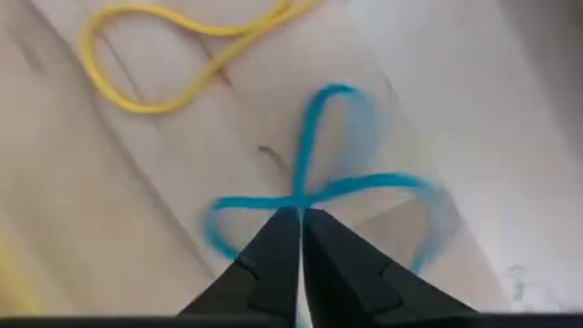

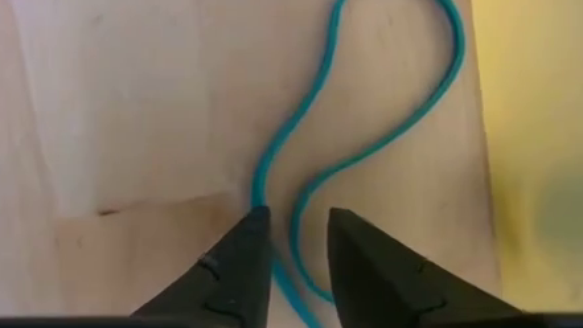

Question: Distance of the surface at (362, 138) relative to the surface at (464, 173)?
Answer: Approximately 29 mm

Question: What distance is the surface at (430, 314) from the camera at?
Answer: Approximately 61 mm

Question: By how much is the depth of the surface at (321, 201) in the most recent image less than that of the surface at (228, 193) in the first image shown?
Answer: 21 mm

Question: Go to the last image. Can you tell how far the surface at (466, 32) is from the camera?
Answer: Approximately 111 mm

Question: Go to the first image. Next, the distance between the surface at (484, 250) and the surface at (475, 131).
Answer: Approximately 34 mm

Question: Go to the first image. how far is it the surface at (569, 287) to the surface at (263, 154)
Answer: Approximately 92 mm

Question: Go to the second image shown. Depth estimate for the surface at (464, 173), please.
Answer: Approximately 114 mm

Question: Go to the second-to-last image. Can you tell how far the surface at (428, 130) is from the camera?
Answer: Approximately 116 mm

